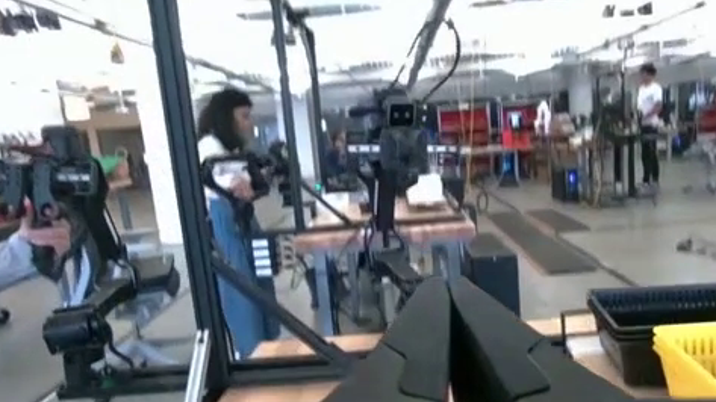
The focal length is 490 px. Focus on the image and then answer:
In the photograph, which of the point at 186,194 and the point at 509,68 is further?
the point at 509,68

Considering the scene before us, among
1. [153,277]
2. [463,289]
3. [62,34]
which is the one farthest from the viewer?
[62,34]

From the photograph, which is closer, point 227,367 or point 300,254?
point 227,367

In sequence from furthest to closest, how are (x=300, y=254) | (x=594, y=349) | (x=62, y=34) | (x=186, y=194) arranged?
(x=62, y=34) → (x=300, y=254) → (x=186, y=194) → (x=594, y=349)

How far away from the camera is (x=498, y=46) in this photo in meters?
5.166

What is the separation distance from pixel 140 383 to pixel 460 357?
95.5 centimetres

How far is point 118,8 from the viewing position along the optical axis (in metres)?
4.469

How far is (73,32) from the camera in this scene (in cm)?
443.5

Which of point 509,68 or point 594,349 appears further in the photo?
point 509,68

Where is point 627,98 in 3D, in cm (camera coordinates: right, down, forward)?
(296.1, -112.6, 510.4)

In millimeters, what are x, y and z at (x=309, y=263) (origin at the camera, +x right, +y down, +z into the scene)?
(-224, 300, 2347)

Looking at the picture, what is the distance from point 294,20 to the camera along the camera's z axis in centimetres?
270.2

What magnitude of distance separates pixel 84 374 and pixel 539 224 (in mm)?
4706

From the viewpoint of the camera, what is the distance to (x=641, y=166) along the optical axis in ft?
17.084

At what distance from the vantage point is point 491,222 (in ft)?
16.588

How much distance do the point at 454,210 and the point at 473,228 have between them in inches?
8.18

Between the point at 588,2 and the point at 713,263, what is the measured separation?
9.886 feet

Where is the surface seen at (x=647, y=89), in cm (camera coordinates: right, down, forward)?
(315.0, -121.6, 503.7)

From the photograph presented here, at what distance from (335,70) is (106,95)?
2063 millimetres

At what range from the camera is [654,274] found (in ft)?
10.976

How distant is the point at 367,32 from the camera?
4.663 meters

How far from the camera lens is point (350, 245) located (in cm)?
219.3

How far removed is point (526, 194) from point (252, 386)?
5286mm
